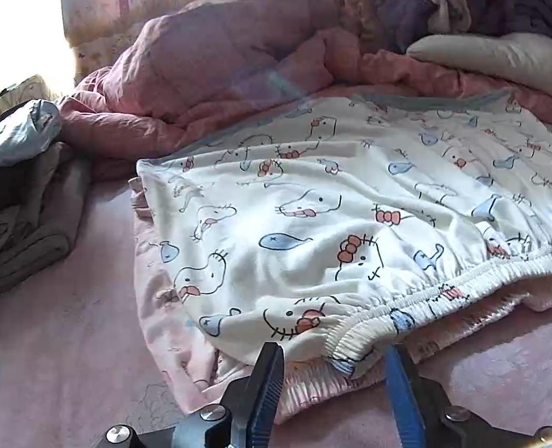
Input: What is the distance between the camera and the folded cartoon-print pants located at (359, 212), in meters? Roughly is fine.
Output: ~0.22 meters
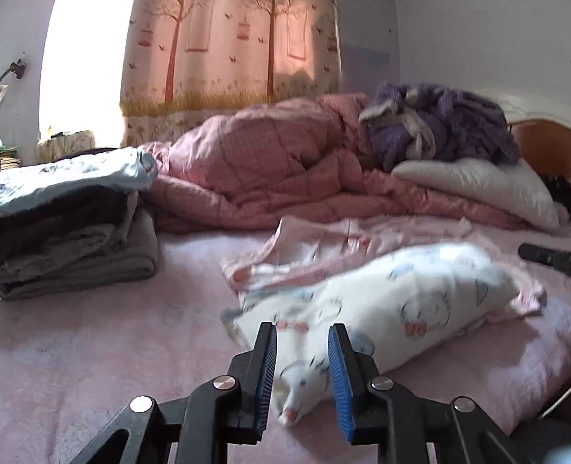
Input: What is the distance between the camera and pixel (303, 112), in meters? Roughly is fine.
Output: ~0.63 meters
